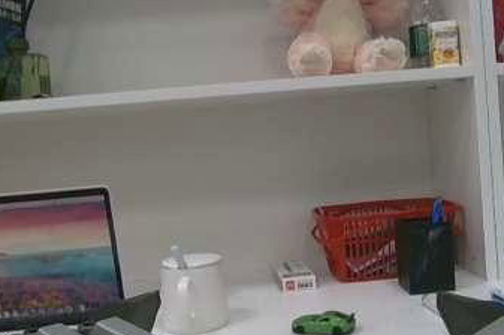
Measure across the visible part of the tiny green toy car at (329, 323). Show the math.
Real size ≈ 8.1 cm
Opposite edges: (292, 323), (355, 323)
Size in the image = 355 − 292 = 63 px
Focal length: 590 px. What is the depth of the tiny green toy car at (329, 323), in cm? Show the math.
Depth = focal length × real size / size in the image = 590 × 8.1 / 63 = 75.9 cm
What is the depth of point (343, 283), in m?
1.00
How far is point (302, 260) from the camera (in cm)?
116.6
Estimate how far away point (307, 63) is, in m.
0.94
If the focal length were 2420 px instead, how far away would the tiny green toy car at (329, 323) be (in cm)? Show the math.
Depth = focal length × real size / size in the image = 2420 × 8.1 / 63 = 311.1 cm
